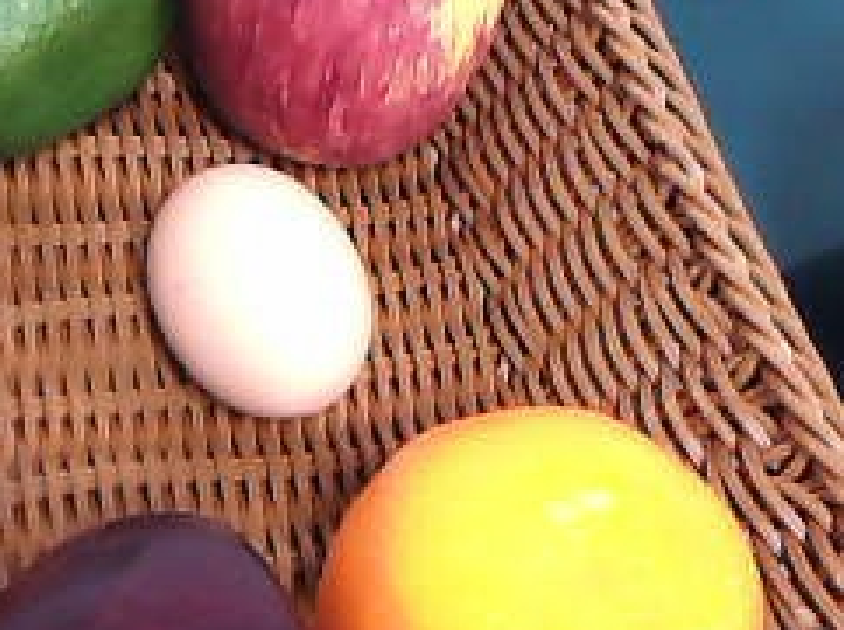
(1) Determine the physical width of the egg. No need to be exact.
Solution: 4 cm
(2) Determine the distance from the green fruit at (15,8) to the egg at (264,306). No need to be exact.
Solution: 8 cm
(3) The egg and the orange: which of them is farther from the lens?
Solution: the egg
